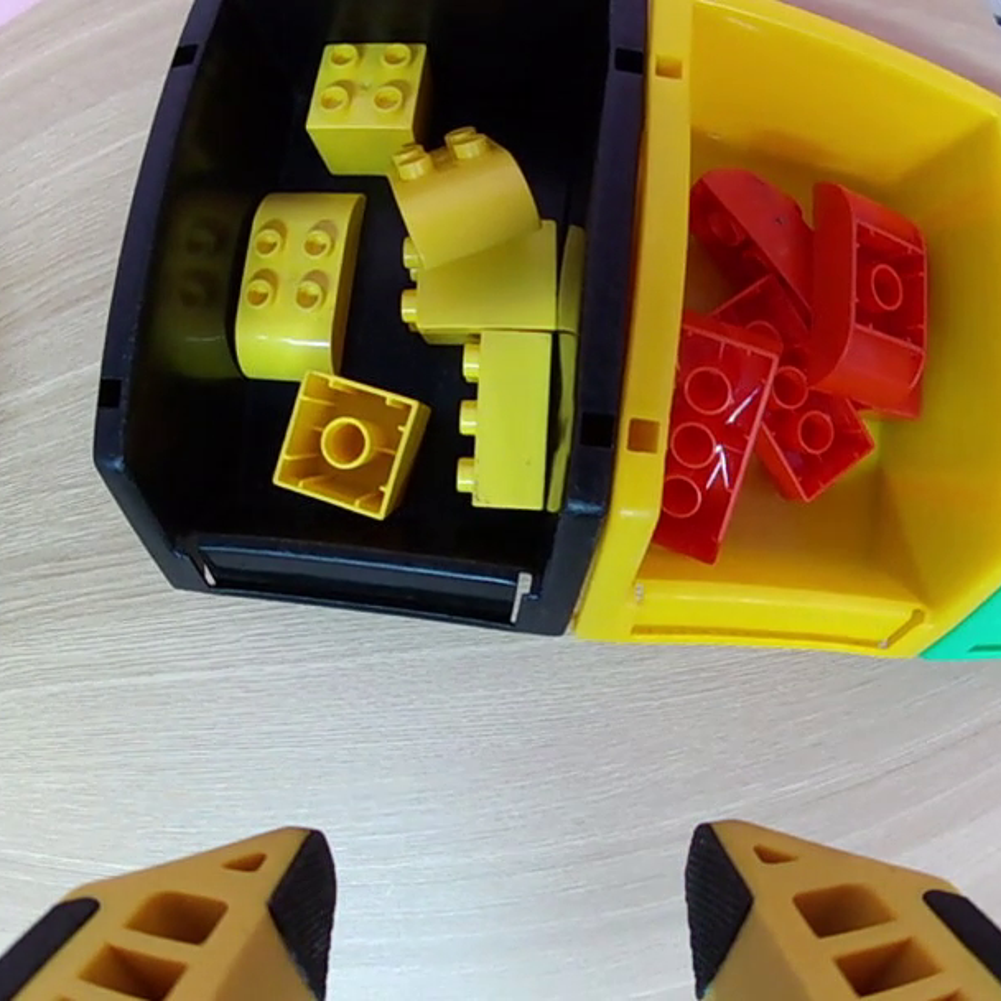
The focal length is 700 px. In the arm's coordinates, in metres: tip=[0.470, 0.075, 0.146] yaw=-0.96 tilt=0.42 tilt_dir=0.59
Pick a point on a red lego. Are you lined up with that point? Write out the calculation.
Red lego: at (728, 363)
Spot straight below the gripper: (502, 643)
Offset right in the image ≈ 0.058 m
Offset up in the image ≈ 0.084 m
Image right, in the arm's axes = (cos(yaw), sin(yaw)) = (cos(-0.96), sin(-0.96)) = (0.574, -0.819)
Image up, in the arm's axes = (-sin(yaw), cos(yaw)) = (0.819, 0.574)
Move = offset right * image right + offset up * image up = 0.058 * (0.574, -0.819) + 0.084 * (0.819, 0.574) = (0.102, 0.001) m
New position = tip + move = (0.470, 0.075) + (0.102, 0.001) = (0.572, 0.076) m
Length of the move = sqrt(0.102^2 + 0.001^2) = 0.102 m
Lined up (within 0.02 m)? 0.102 >= 0.02, so no
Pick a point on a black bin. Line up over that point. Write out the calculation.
Black bin: at (545, 74)
Spot straight below the gripper: (502, 643)
Offset right in the image ≈ 0.014 m
Offset up in the image ≈ 0.178 m
Image right, in the arm's axes = (cos(yaw), sin(yaw)) = (cos(-0.96), sin(-0.96)) = (0.574, -0.819)
Image up, in the arm's axes = (-sin(yaw), cos(yaw)) = (0.819, 0.574)
Move = offset right * image right + offset up * image up = 0.014 * (0.574, -0.819) + 0.178 * (0.819, 0.574) = (0.154, 0.091) m
New position = tip + move = (0.470, 0.075) + (0.154, 0.091) = (0.624, 0.166) m
Length of the move = sqrt(0.154^2 + 0.091^2) = 0.179 m
Lined up before moving (within 0.02 m)? 0.179 >= 0.02, so no
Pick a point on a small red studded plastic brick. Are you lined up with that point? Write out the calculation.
Small red studded plastic brick: at (756, 234)
Spot straight below the gripper: (502, 643)
Offset right in the image ≈ 0.075 m
Offset up in the image ≈ 0.126 m
Image right, in the arm's axes = (cos(yaw), sin(yaw)) = (cos(-0.96), sin(-0.96)) = (0.574, -0.819)
Image up, in the arm's axes = (-sin(yaw), cos(yaw)) = (0.819, 0.574)
Move = offset right * image right + offset up * image up = 0.075 * (0.574, -0.819) + 0.126 * (0.819, 0.574) = (0.146, 0.011) m
New position = tip + move = (0.470, 0.075) + (0.146, 0.011) = (0.616, 0.086) m
Length of the move = sqrt(0.146^2 + 0.011^2) = 0.146 m
Lined up (within 0.02 m)? 0.146 >= 0.02, so no
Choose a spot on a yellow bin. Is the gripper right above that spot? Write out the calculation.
Yellow bin: at (777, 91)
Spot straight below the gripper: (502, 643)
Offset right in the image ≈ 0.082 m
Offset up in the image ≈ 0.171 m
Image right, in the arm's axes = (cos(yaw), sin(yaw)) = (cos(-0.96), sin(-0.96)) = (0.574, -0.819)
Image up, in the arm's axes = (-sin(yaw), cos(yaw)) = (0.819, 0.574)
Move = offset right * image right + offset up * image up = 0.082 * (0.574, -0.819) + 0.171 * (0.819, 0.574) = (0.187, 0.031) m
New position = tip + move = (0.470, 0.075) + (0.187, 0.031) = (0.657, 0.106) m
Length of the move = sqrt(0.187^2 + 0.031^2) = 0.190 m
Lined up (within 0.02 m)? 0.190 >= 0.02, so no
